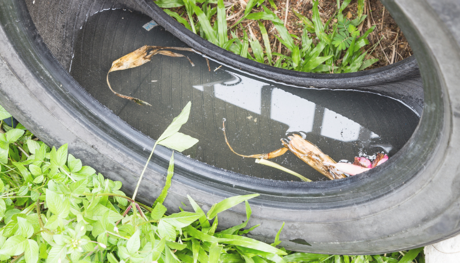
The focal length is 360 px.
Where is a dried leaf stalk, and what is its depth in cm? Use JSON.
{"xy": [144, 59], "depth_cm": 45.1}
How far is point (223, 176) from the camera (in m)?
0.341
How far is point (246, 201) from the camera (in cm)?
31.0
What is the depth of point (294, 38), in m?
0.534
